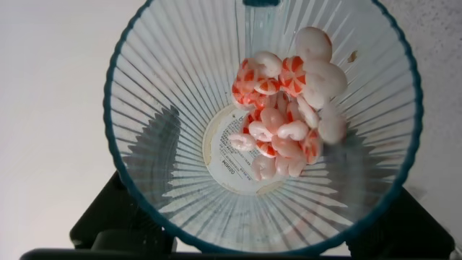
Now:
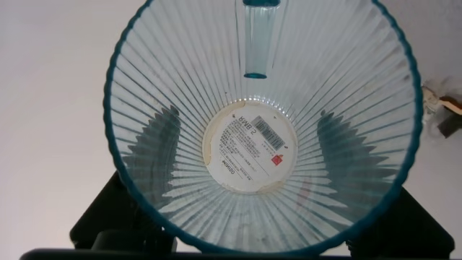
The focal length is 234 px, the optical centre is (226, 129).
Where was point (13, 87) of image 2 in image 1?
out of view
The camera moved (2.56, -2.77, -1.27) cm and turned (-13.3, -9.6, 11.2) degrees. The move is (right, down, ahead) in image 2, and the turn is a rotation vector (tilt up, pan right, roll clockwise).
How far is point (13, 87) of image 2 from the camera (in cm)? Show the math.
Same point in image 1: out of view, so can't triangulate
Estimated depth ~ 34.8 cm
